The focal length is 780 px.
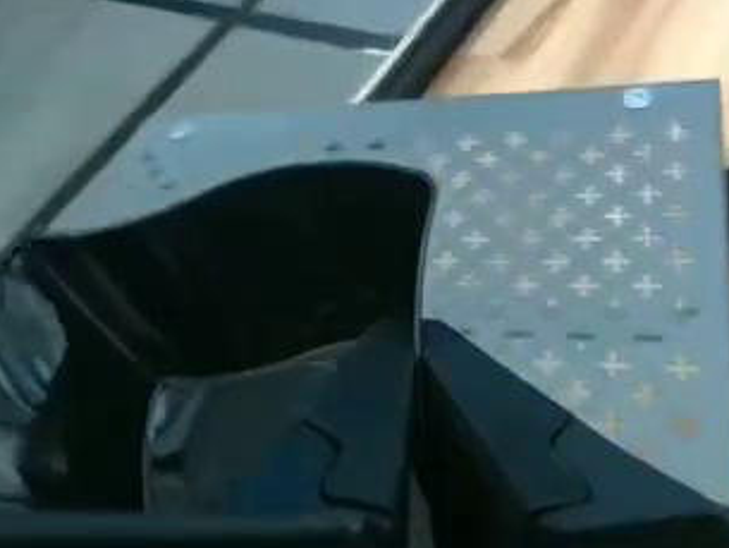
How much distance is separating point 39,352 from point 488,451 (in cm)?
12.1

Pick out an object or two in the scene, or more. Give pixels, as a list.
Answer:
- plate (199, 362)

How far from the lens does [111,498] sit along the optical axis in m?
0.164

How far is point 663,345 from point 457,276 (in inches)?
2.33

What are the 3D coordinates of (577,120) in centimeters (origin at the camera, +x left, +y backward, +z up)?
(-6.9, -25.0, 5.0)

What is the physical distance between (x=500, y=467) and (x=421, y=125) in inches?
8.46

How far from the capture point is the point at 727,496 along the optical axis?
17.3 cm

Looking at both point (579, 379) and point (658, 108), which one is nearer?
point (579, 379)

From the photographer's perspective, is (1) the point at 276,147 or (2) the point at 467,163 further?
(1) the point at 276,147

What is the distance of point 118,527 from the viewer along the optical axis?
0.035 meters

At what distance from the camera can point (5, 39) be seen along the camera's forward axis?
2658 mm

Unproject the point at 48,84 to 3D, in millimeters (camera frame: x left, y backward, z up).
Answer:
(1005, -2395, 600)

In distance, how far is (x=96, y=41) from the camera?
246.5 centimetres

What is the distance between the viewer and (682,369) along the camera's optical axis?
0.193 m

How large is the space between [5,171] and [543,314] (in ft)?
7.463

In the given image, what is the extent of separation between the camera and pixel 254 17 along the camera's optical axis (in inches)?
89.18

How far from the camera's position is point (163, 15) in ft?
7.985
